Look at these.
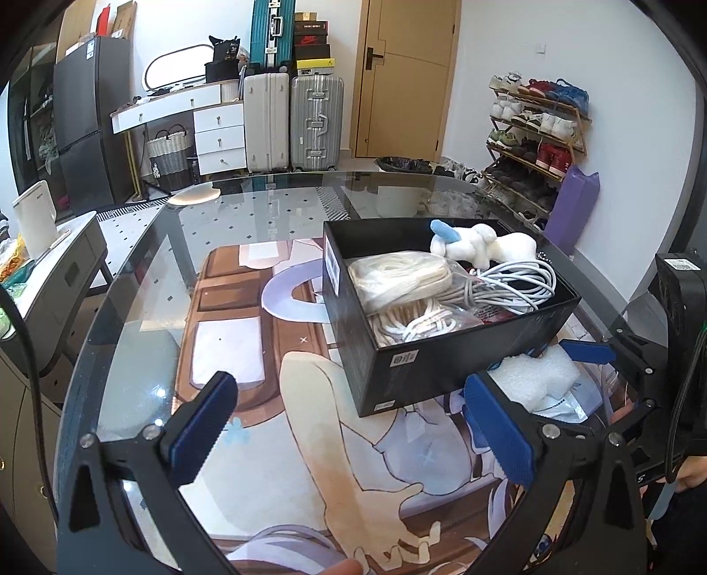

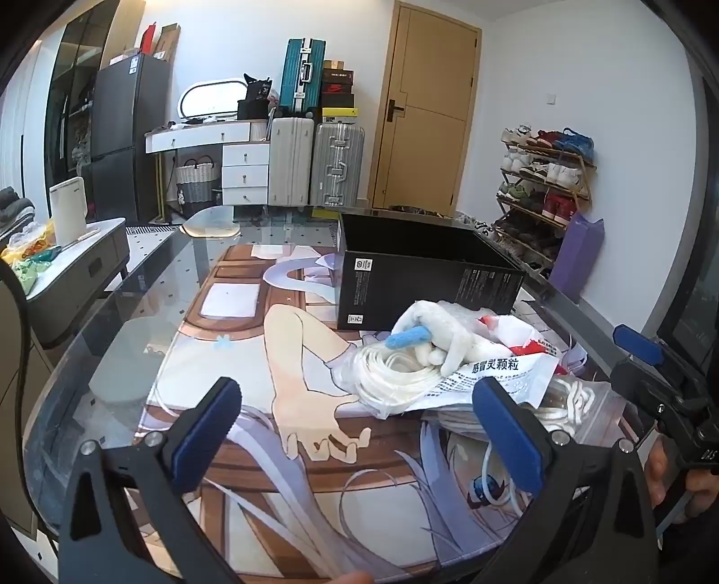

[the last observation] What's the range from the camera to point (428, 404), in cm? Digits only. 14.0
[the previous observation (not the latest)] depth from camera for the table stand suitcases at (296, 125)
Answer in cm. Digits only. 152.1
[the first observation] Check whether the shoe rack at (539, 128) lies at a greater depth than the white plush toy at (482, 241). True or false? True
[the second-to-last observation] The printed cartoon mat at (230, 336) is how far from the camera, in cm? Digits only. 20.0
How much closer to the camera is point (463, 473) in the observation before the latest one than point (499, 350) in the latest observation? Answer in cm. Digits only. 2.9
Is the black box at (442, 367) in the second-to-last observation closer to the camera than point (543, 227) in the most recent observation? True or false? True
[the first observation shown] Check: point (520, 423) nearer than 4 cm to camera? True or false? False
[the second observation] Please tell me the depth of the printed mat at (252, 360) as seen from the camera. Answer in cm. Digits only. 19.8
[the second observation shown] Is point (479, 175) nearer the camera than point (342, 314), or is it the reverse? point (342, 314)
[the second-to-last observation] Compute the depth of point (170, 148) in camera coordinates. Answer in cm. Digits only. 136.6
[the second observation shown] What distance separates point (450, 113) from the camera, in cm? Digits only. 210.2
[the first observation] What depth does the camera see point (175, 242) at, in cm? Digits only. 30.4
